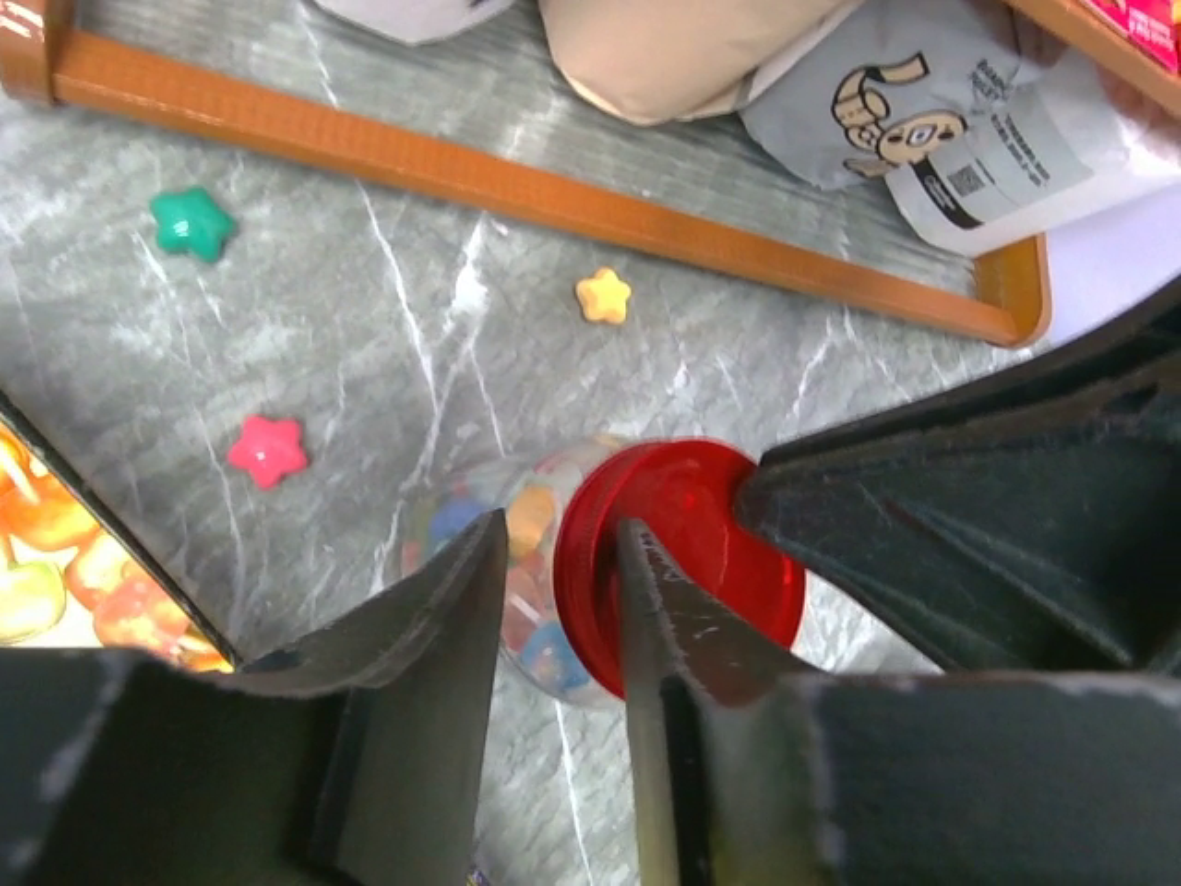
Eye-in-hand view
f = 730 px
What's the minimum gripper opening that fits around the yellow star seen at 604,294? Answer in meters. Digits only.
0.022
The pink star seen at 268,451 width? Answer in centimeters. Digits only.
2.1
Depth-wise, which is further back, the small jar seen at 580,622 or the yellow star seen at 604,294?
yellow star
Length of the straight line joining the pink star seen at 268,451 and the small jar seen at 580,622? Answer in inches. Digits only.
5.2
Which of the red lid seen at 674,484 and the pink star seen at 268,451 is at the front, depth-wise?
red lid
